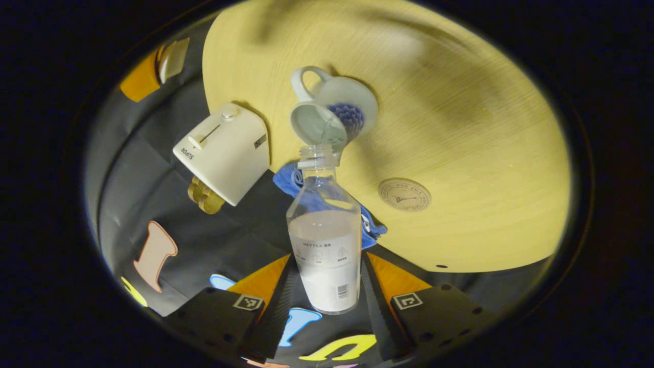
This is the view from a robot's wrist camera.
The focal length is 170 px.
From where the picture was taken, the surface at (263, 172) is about 18.1 inches away.
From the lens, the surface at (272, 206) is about 17.9 inches away.
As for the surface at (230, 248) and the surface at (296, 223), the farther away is the surface at (230, 248).
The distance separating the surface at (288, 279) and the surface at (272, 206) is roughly 14.8 inches.
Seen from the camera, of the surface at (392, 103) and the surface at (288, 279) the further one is the surface at (392, 103).
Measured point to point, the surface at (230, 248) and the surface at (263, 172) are 10.7 inches apart.
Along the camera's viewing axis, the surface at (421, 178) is 8.7 inches out.
